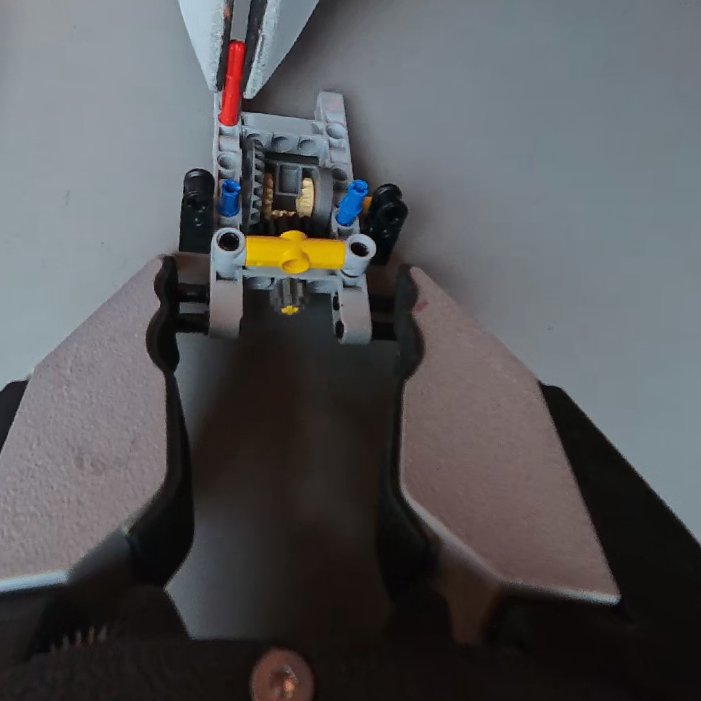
**Question:** distance from the point at (335, 580) to the point at (296, 515), in inches? Return JSON.
**Answer:** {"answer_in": 0.8}

**Question:** Please give distance of the point at (639, 125) from the point at (484, 607). Answer in inches. Return JSON.
**Answer:** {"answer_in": 7.7}

**Question:** Where along the depth axis is the point at (639, 125), counting from the camera, in inches? Return JSON.
**Answer:** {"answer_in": 7.9}

**Question:** The point at (219, 659) is how far from the camera, in inches? Return JSON.
**Answer:** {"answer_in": 2.1}

**Question:** Is the point at (335, 580) more in the foreground than the point at (484, 607)? Return JSON.
**Answer:** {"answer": false}

